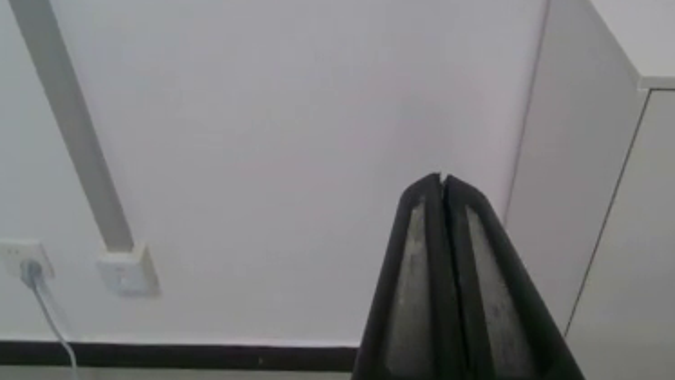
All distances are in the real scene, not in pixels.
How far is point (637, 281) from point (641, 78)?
0.685ft

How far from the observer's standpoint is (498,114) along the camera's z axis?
0.747 m

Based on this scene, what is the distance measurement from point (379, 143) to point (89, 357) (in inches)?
27.91

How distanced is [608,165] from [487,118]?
0.990 ft

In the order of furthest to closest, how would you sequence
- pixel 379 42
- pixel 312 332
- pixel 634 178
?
pixel 312 332, pixel 379 42, pixel 634 178

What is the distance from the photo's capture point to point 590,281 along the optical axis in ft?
1.683

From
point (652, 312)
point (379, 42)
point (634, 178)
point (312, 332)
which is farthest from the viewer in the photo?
point (312, 332)

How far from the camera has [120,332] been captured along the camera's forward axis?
108.3 cm

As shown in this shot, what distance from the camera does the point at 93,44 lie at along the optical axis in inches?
28.87

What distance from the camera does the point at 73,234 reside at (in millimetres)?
936

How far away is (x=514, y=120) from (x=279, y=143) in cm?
30.5

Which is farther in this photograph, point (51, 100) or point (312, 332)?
point (312, 332)

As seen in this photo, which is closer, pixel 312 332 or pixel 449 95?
pixel 449 95

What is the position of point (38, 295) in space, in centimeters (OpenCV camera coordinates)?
(-48.3, 17.4, 102.3)

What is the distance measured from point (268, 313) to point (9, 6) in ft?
1.886

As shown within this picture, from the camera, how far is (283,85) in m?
0.747

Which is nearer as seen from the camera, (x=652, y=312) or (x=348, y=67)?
(x=652, y=312)

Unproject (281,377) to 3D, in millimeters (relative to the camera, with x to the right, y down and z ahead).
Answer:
(-101, 347, 1109)

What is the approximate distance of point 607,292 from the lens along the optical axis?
52.3 centimetres

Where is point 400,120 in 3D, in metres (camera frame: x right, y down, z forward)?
(0.082, -0.088, 0.762)

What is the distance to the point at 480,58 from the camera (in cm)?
70.0

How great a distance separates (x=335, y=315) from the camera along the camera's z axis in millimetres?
1021

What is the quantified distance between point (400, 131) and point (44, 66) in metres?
0.425
